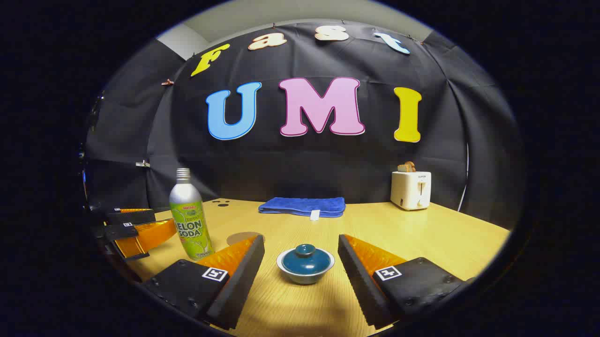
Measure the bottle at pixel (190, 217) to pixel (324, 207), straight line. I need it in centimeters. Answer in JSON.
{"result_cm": 53.2}

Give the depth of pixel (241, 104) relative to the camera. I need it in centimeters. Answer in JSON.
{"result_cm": 68.1}

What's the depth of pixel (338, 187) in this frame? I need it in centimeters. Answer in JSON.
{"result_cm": 73.4}

